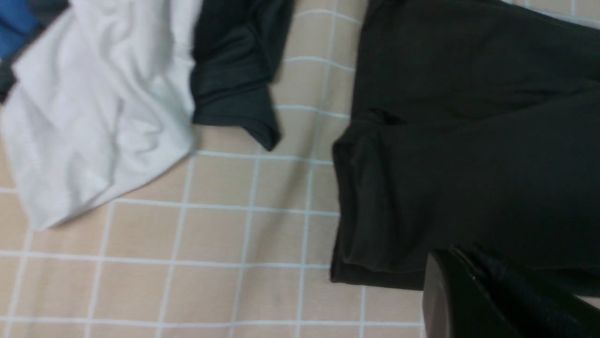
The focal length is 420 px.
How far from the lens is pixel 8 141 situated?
27.4cm

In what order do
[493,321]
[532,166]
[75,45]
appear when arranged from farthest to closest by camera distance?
1. [532,166]
2. [75,45]
3. [493,321]

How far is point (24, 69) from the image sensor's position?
0.267 metres

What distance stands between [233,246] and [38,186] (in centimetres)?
13.1

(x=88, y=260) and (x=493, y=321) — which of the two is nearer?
(x=493, y=321)

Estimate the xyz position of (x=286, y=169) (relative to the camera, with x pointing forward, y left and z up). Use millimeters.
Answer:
(318, 12, 3)

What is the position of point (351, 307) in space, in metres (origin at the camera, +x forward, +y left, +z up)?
(0.314, -0.037, -0.098)

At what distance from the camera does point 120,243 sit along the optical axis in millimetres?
289

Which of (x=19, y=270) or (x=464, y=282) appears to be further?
(x=19, y=270)

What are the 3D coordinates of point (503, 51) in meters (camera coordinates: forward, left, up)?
(0.368, -0.175, 0.106)

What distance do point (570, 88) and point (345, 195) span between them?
0.229 m

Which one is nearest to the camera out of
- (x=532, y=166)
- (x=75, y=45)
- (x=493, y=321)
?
(x=493, y=321)

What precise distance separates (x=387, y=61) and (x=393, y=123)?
52mm

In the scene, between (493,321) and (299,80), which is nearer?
(493,321)

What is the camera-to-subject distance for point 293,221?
1.033ft

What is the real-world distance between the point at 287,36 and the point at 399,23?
9.7 cm

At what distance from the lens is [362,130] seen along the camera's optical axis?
0.333 metres

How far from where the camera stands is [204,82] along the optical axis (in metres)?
0.308

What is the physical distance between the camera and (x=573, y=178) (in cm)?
35.2

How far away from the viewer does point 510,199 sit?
335mm

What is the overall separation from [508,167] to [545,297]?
10.92 inches

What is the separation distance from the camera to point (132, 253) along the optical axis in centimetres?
28.9

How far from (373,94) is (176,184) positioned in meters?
0.169
